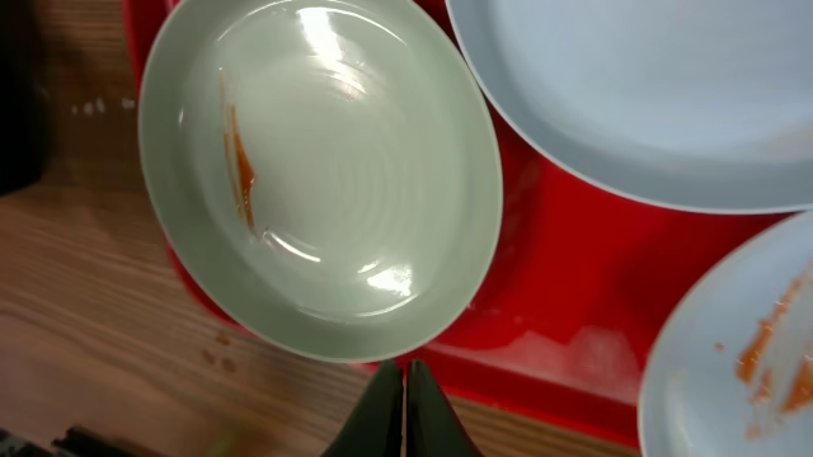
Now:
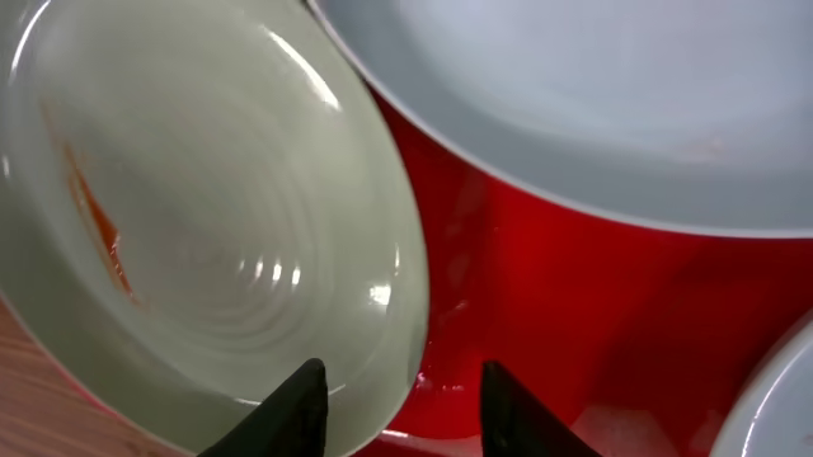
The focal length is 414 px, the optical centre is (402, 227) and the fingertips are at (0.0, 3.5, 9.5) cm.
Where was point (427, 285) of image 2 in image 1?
[500, 221]
